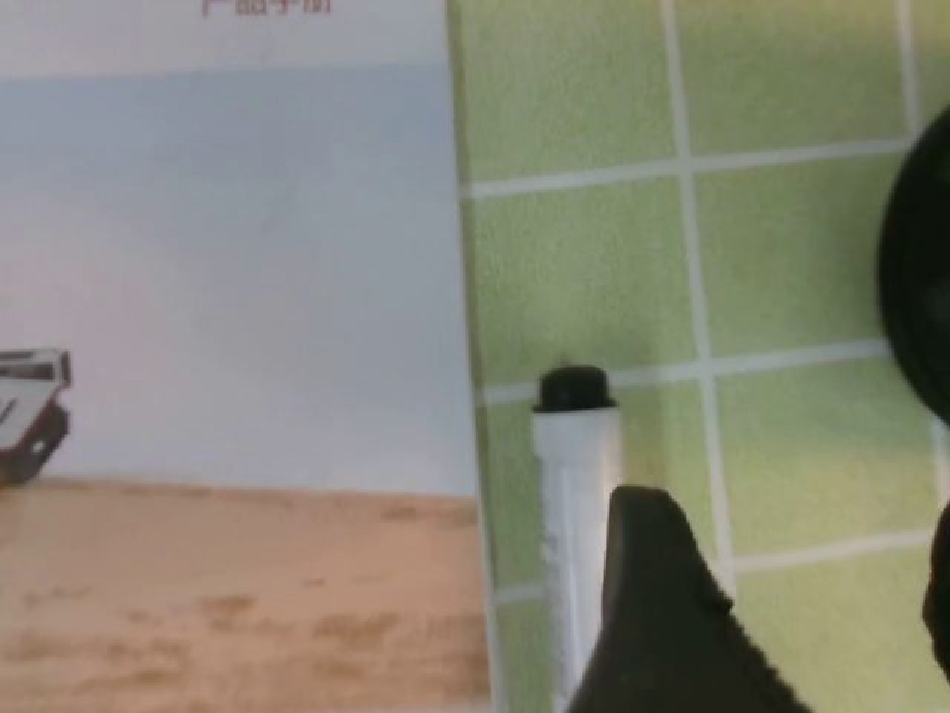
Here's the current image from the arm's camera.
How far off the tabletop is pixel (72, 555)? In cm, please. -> About 0.0 centimeters.
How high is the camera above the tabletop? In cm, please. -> About 17.3 centimeters.
